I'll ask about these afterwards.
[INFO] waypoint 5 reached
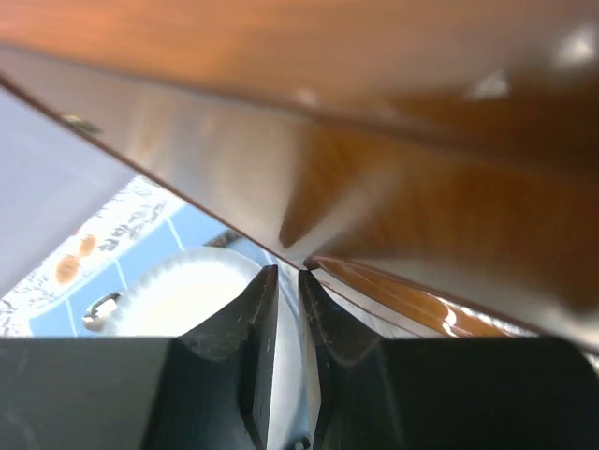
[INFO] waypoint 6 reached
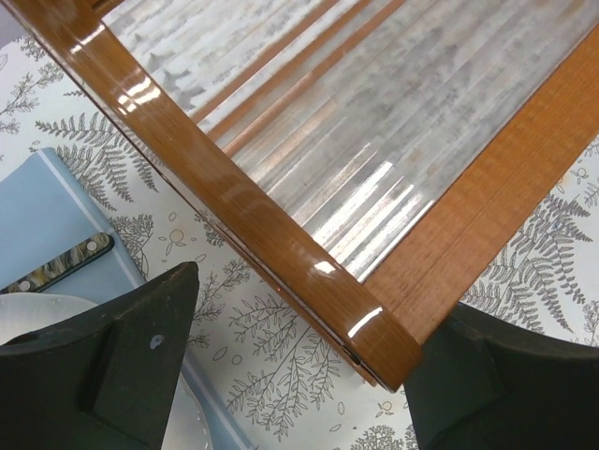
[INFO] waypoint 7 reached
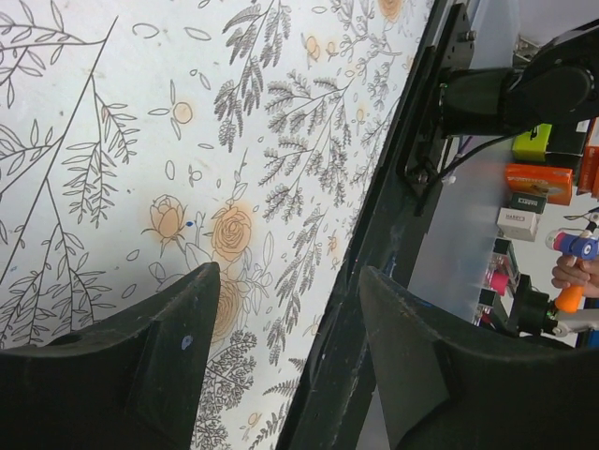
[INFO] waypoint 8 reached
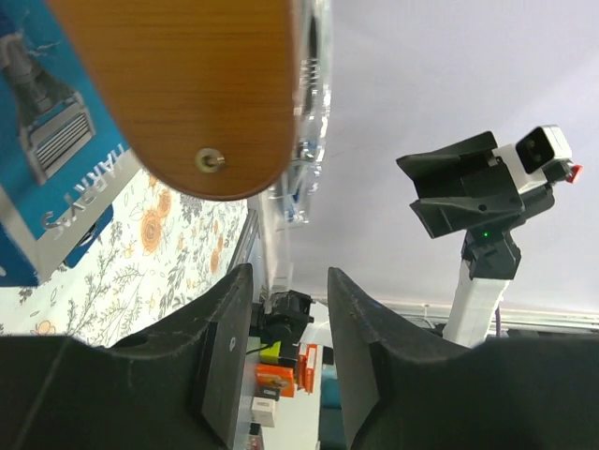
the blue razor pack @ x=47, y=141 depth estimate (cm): 16.0
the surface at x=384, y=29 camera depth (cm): 60.9
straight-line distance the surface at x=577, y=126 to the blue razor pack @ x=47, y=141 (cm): 83.0
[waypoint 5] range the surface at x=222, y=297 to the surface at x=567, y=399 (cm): 32.6
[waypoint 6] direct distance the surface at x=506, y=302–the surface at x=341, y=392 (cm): 12.8
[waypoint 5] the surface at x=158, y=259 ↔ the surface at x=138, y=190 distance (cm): 10.5
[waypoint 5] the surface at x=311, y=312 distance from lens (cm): 9.5
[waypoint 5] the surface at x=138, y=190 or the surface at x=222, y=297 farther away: surface at x=138, y=190
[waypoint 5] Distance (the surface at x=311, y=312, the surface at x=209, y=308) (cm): 27.7
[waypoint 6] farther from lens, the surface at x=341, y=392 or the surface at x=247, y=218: surface at x=341, y=392
